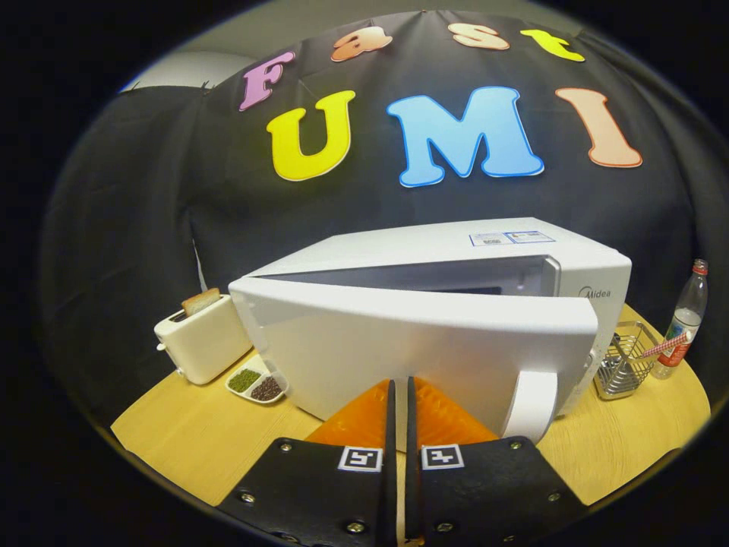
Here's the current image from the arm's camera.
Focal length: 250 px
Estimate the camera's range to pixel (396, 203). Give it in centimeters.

59.1 cm

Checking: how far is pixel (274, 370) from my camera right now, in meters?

0.279 m

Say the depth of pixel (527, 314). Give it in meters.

0.094 m

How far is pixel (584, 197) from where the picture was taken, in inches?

13.9 in

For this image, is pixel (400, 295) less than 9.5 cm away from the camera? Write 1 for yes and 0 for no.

0

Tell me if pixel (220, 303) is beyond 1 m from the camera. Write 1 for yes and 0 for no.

0

